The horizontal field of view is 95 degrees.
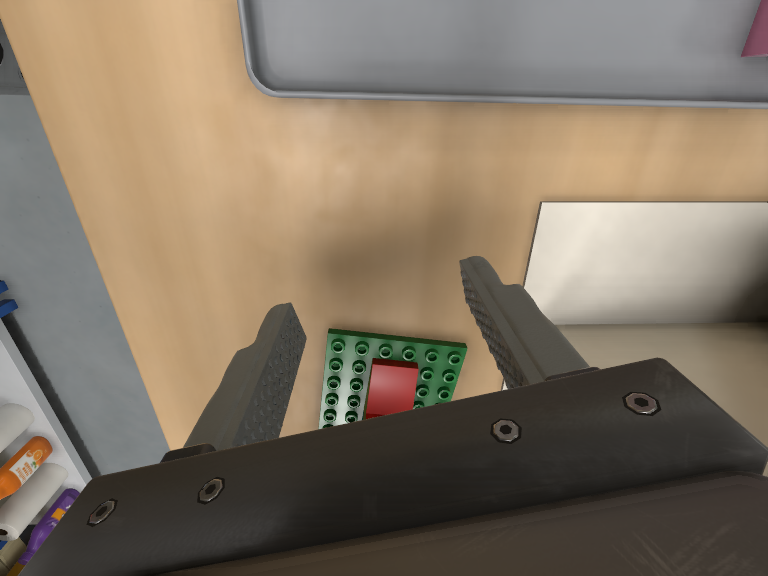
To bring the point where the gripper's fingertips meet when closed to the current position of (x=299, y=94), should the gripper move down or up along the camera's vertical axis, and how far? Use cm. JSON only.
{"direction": "up", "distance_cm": 9.4}

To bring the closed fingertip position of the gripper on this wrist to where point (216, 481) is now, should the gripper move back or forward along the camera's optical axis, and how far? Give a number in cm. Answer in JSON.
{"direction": "back", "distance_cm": 9.1}

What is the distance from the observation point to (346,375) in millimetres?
249

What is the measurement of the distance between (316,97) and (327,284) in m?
0.105

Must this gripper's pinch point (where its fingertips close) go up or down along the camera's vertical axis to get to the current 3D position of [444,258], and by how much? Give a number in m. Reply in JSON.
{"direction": "up", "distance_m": 0.024}

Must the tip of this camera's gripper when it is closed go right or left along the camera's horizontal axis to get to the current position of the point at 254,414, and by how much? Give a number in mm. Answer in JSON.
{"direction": "left", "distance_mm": 35}

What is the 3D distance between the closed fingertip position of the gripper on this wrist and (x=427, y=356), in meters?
0.100

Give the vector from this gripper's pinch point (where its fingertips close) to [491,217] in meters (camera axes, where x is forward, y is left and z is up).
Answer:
(0.054, -0.065, 0.047)

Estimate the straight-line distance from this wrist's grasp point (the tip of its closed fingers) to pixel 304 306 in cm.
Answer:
9.2

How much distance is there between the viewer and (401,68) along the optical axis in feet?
0.551

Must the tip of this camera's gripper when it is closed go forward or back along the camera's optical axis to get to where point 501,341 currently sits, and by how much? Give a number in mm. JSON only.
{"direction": "back", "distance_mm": 54}

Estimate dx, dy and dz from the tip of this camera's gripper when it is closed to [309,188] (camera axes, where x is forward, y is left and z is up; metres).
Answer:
(0.043, 0.039, 0.061)

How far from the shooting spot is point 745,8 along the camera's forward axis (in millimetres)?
162

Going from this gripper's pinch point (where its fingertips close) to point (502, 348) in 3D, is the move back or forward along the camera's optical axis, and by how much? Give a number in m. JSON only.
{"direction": "back", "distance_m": 0.056}

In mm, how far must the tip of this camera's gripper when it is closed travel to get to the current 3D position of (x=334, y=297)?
81

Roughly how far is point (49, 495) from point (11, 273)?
874 millimetres

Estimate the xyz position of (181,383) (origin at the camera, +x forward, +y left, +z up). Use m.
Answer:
(0.256, 0.147, -0.069)

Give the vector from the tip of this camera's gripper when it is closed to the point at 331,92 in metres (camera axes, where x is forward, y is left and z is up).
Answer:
(0.009, 0.022, 0.095)

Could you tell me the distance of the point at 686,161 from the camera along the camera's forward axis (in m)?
0.196

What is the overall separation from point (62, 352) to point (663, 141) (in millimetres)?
1755
